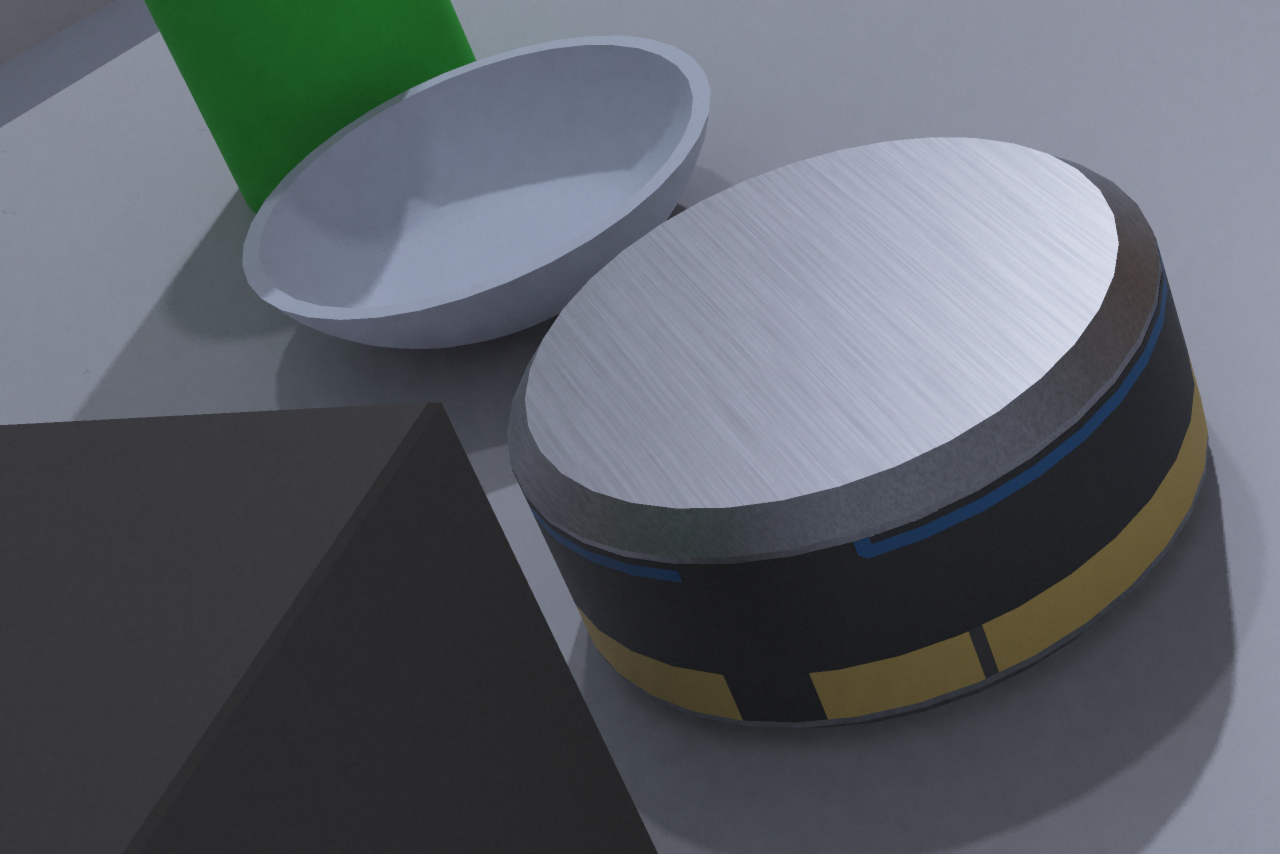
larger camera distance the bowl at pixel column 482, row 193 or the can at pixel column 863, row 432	The bowl
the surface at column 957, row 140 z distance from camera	344 mm
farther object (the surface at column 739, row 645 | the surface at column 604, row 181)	The surface at column 604, row 181
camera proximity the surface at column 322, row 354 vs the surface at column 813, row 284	The surface at column 813, row 284
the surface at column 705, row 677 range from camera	310 mm
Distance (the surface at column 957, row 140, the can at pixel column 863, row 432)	63 mm
